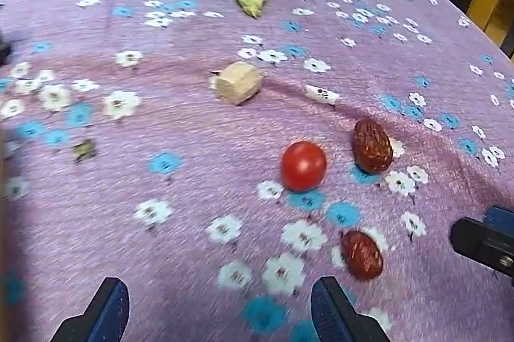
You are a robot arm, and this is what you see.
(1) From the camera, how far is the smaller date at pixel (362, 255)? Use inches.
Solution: The smaller date at pixel (362, 255) sits about 7.4 inches away.
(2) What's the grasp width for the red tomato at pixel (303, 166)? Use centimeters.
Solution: roughly 3.0 centimeters
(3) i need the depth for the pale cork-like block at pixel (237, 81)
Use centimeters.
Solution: About 25.4 centimeters from the camera.
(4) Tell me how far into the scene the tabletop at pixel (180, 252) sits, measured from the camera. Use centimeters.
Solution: I'd say 19.6 centimeters.
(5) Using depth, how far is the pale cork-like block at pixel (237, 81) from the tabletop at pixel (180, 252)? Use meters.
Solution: That's roughly 0.134 meters.
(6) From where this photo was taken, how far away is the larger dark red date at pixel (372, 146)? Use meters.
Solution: Roughly 0.230 meters.
